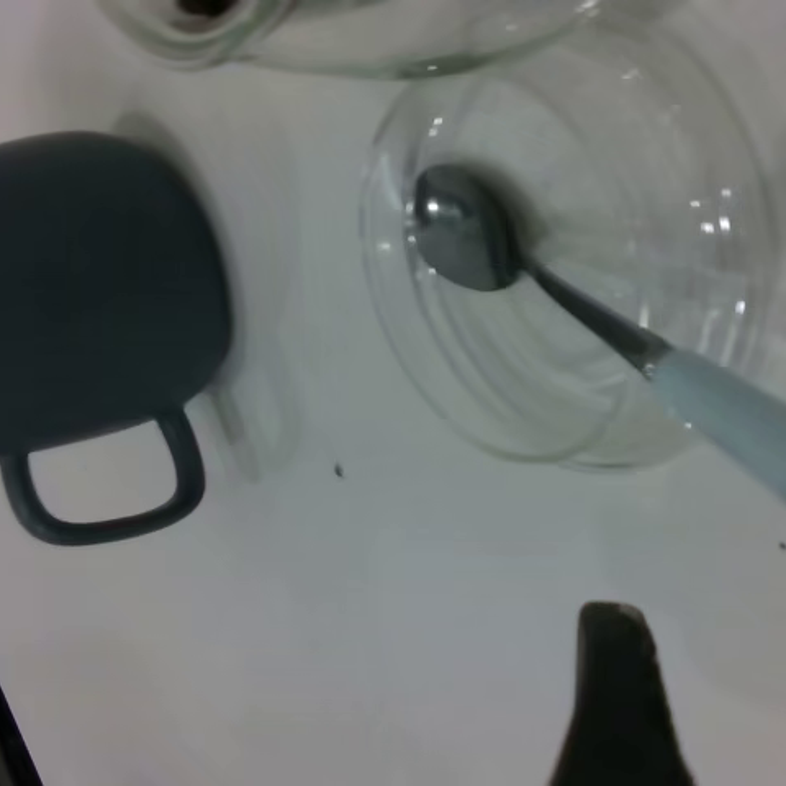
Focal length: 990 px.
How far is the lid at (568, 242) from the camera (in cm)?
19.5
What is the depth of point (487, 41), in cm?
19.6
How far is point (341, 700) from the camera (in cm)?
34.5
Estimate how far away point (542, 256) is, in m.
0.20
